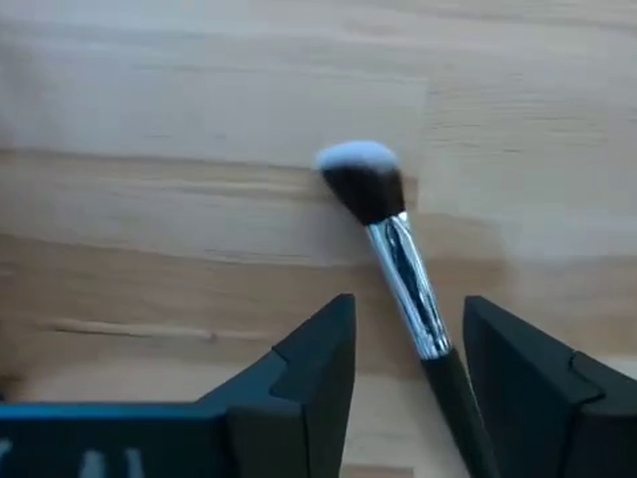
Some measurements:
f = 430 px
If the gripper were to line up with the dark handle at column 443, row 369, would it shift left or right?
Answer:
right
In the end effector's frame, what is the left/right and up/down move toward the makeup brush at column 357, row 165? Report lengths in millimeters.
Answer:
16 mm to the left; 33 mm up
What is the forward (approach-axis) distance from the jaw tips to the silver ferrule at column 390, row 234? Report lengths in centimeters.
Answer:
2.8 cm
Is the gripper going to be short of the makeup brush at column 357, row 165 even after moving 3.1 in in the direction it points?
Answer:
no
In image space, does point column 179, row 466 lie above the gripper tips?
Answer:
no
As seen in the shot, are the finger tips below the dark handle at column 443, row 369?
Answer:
no
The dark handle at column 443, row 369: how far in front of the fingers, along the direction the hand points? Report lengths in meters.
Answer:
0.018 m
